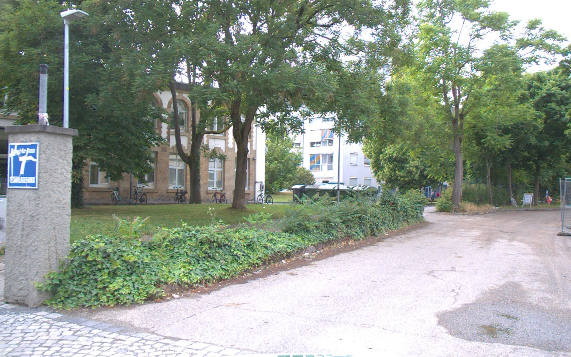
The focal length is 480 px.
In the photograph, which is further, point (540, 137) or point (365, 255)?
point (540, 137)

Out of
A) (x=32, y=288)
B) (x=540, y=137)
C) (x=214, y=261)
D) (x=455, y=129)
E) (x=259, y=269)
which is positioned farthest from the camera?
(x=540, y=137)

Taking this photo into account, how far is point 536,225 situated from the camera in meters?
21.6

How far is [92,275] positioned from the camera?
5.61m

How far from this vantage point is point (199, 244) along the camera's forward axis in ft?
22.7

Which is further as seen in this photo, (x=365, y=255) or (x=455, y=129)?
(x=455, y=129)

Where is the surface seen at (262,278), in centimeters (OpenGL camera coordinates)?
(-43, -149, -728)

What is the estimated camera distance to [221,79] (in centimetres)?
1116

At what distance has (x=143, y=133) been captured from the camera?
58.3 ft

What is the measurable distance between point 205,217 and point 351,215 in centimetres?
645

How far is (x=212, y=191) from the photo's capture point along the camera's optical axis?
33.5 metres

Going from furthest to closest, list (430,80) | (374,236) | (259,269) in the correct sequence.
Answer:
1. (430,80)
2. (374,236)
3. (259,269)

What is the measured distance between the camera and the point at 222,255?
281 inches

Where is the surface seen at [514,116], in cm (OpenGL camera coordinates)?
(1418, 358, -3037)

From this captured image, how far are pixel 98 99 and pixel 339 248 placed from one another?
8.23 meters

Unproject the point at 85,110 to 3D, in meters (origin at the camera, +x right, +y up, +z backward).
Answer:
(-6.79, 2.05, -15.92)

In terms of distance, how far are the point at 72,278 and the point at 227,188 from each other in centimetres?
2877

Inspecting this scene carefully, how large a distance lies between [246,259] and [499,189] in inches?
1451

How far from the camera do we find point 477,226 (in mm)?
20046

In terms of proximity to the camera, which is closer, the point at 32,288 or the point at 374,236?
the point at 32,288

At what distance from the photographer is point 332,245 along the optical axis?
438 inches

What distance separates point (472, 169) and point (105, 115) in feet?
102

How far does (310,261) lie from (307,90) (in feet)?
16.3
